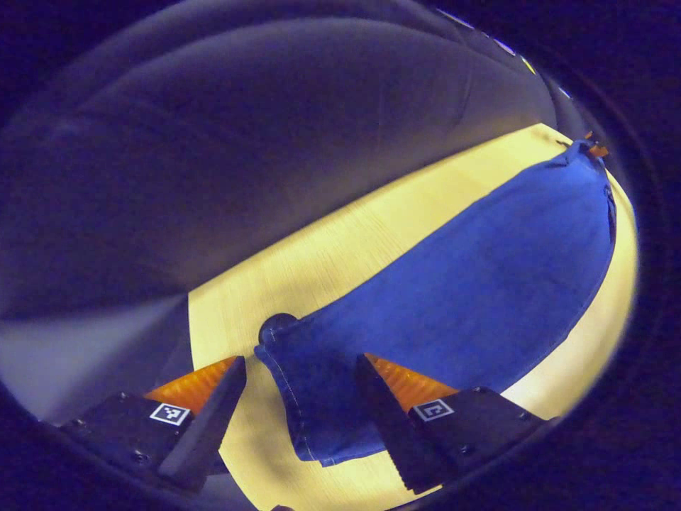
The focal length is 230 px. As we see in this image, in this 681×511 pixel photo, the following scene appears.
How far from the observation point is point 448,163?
319mm

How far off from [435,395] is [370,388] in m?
0.04

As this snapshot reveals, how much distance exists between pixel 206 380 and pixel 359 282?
0.18 metres

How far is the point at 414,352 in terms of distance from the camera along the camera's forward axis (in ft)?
0.60

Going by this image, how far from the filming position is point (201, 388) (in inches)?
3.31

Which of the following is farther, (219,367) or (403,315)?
(403,315)

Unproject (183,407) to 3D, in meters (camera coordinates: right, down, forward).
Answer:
(-0.066, 0.079, 0.061)

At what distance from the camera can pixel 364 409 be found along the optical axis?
15.5 cm

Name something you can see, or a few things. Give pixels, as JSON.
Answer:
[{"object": "light wooden table", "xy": [341, 249]}]

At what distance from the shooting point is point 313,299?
23.8 centimetres

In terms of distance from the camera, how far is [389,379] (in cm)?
11.3

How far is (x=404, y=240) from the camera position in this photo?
0.847 ft

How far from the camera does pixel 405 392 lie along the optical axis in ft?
0.31

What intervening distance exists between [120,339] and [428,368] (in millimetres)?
390

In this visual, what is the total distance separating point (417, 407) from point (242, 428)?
0.674ft

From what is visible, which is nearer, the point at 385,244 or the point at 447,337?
the point at 447,337

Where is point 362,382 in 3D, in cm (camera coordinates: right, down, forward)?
(2.0, 9.9, 13.5)
